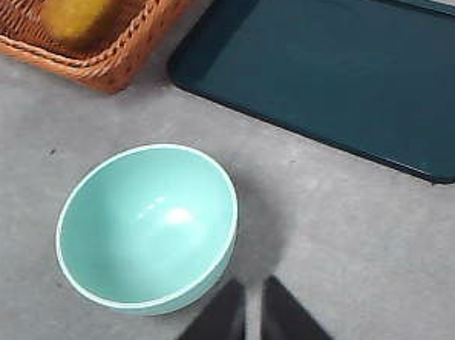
1. Would you mind estimating how wide the mint-green bowl near (147, 225) is, in cm?
11.7
2. How far back from the lens is the mint-green bowl near (147, 225), in cm?
49.7
